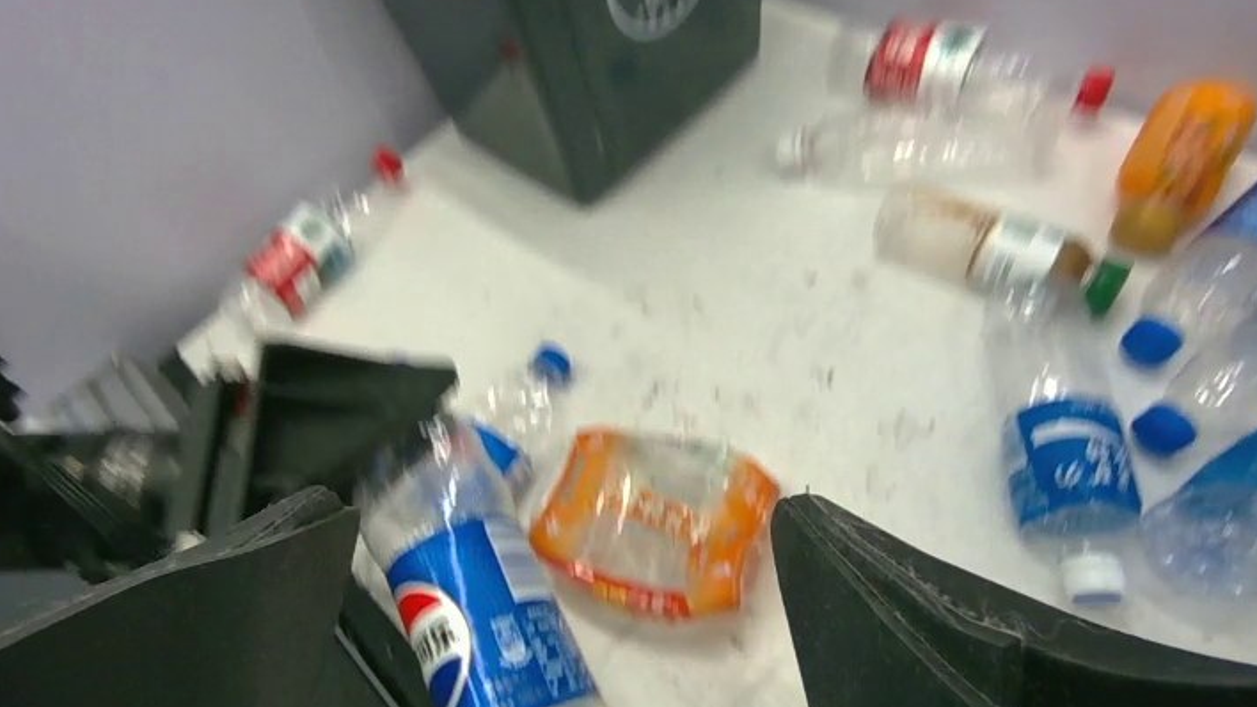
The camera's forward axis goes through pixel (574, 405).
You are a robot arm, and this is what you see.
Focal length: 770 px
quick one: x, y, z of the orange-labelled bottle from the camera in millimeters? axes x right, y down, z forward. (430, -190, 528)
